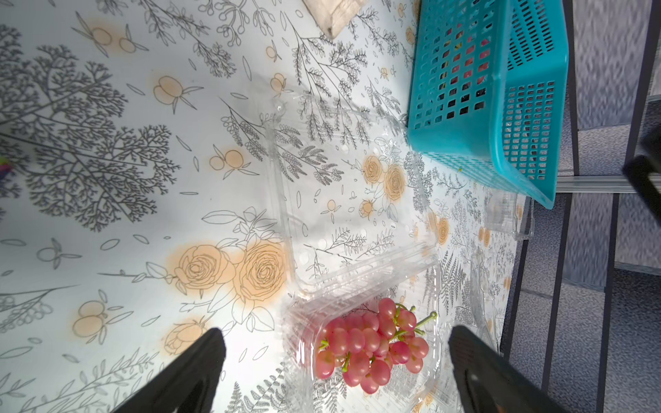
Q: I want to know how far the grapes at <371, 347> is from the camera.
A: 21.0 cm
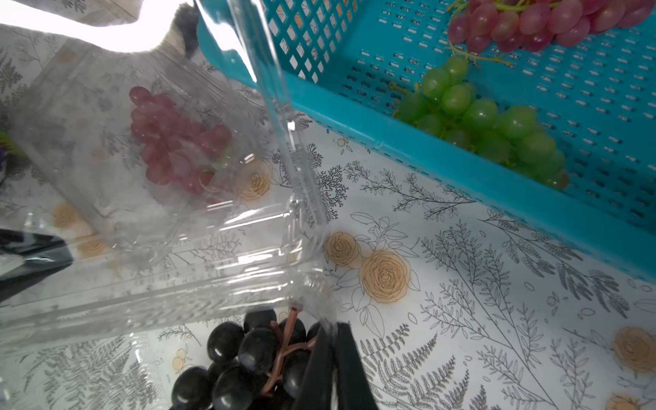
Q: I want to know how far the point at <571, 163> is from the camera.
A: 18.2 cm
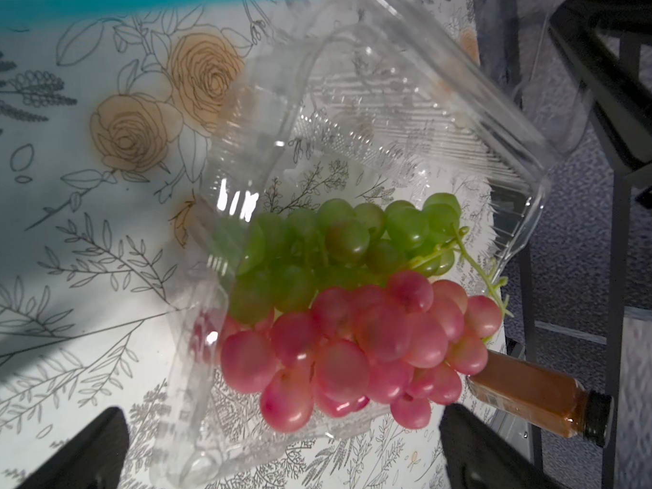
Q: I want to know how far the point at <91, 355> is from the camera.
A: 10.7 cm
